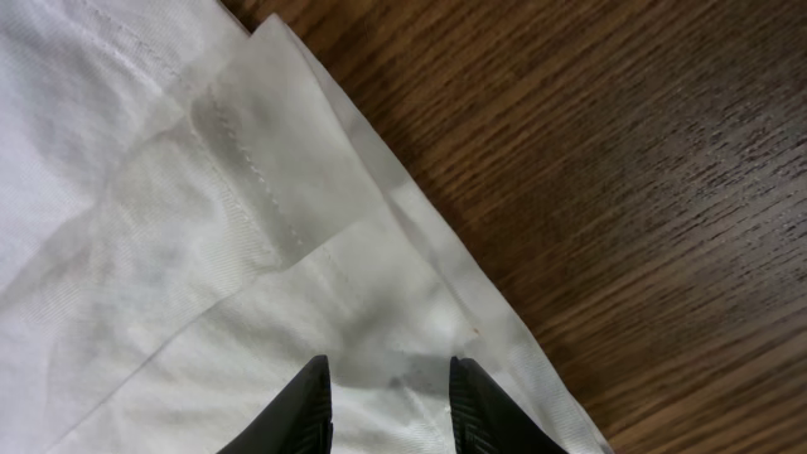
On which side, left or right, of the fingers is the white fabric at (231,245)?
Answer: Left
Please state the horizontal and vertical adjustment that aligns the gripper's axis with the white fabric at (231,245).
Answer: Left: 41 mm; up: 26 mm
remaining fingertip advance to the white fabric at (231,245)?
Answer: 16 mm
